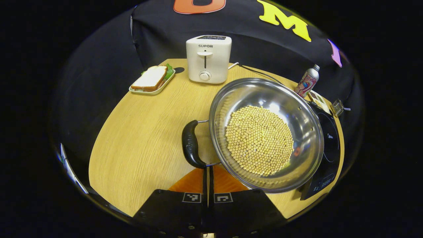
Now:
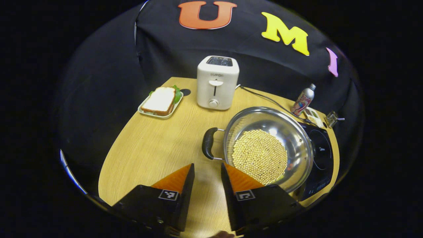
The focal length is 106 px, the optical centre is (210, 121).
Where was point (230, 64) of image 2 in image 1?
[223, 39]
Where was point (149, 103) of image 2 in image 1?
[139, 81]
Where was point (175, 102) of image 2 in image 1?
[166, 78]
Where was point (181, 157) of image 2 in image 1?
[166, 131]
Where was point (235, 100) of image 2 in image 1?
[231, 76]
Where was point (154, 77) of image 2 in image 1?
[150, 61]
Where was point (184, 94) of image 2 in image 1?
[177, 71]
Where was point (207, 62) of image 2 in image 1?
[198, 38]
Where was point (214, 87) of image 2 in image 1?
[204, 58]
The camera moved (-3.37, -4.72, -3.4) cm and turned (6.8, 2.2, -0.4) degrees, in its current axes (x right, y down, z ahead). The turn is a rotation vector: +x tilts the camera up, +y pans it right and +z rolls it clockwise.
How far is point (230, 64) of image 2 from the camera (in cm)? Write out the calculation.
In image 1: (223, 39)
Lens distortion: too large to triangulate
Estimated depth ~ 29.3 cm
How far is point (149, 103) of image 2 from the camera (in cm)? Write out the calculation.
In image 1: (139, 81)
Lens distortion: too large to triangulate
Estimated depth ~ 29.7 cm
